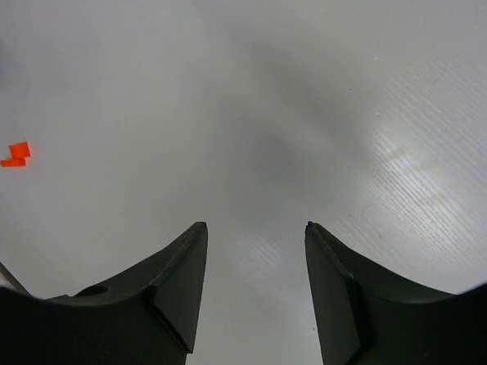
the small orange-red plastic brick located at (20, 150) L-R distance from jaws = left 25.7 centimeters
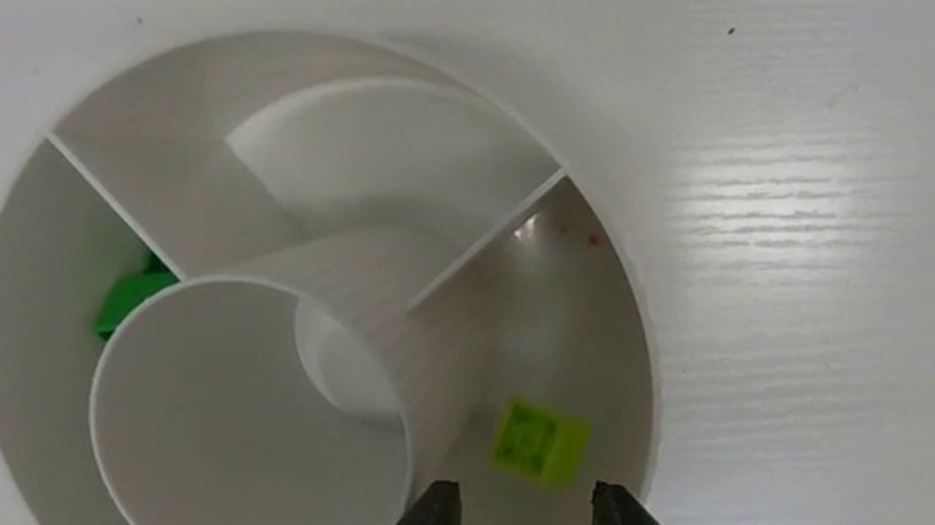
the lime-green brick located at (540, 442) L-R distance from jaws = right 0.3 centimeters
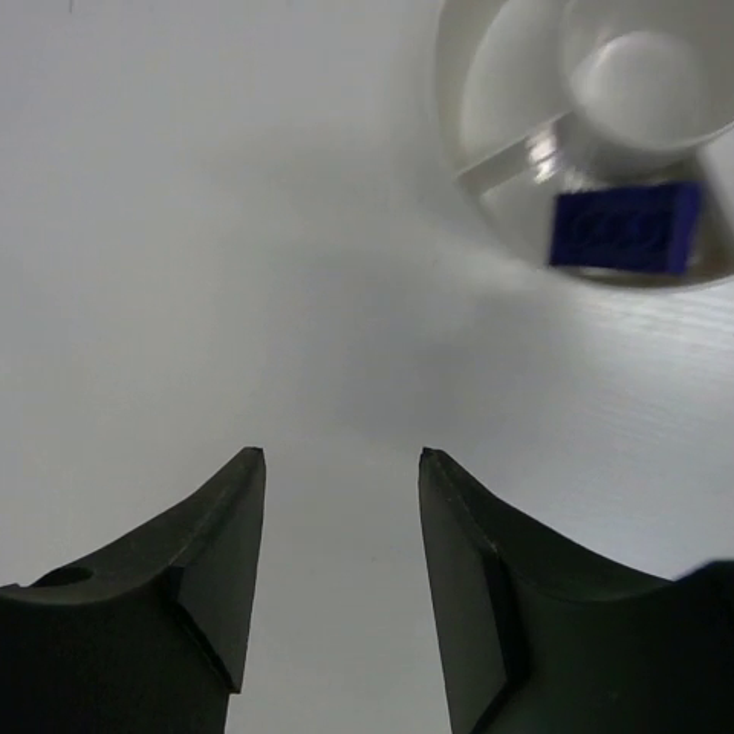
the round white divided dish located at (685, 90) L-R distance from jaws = right 14.3 centimeters
